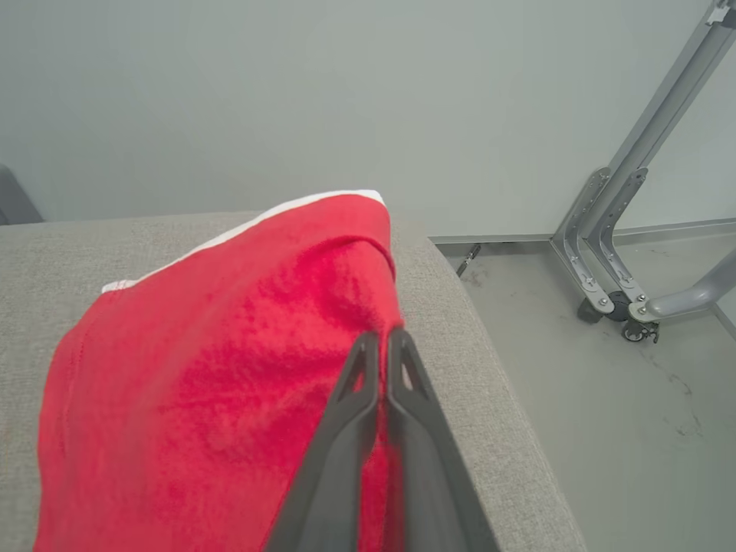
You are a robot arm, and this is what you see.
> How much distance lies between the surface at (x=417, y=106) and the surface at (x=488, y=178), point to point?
0.188 meters
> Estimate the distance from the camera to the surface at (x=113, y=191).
0.579 meters
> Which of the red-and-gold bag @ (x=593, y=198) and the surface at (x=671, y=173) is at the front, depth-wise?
Can't see any red-and-gold bag
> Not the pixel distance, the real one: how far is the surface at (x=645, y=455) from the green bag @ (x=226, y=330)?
Not in frame
